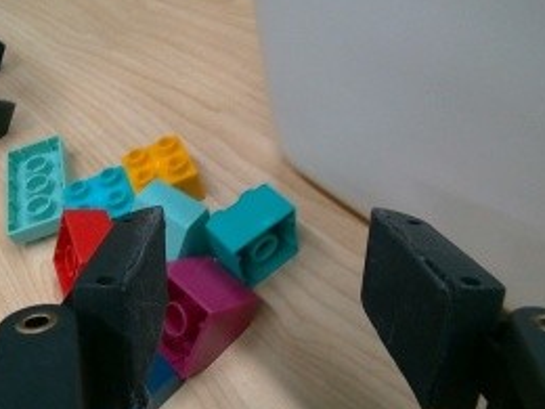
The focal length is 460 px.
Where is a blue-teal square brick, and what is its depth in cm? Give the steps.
Position in the image: (250, 229)
Edge pixels: (221, 260), (291, 206)
Span in pixels = √((291 - 221)² + (260 - 206)²) = 88 px
True span ≈ 3.4 cm
Depth = focal length × true span / span in pixels = 460 × 3.4 / 88 = 17.8 cm
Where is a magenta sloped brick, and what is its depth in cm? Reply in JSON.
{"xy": [212, 303], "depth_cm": 16.3}
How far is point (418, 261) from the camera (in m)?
0.081
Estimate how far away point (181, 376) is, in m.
0.170
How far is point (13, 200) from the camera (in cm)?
23.8
